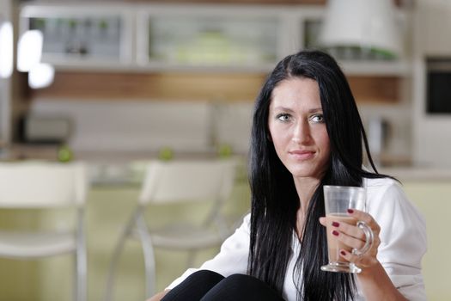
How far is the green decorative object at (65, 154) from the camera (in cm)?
602.7
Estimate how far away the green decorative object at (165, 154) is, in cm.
655.9
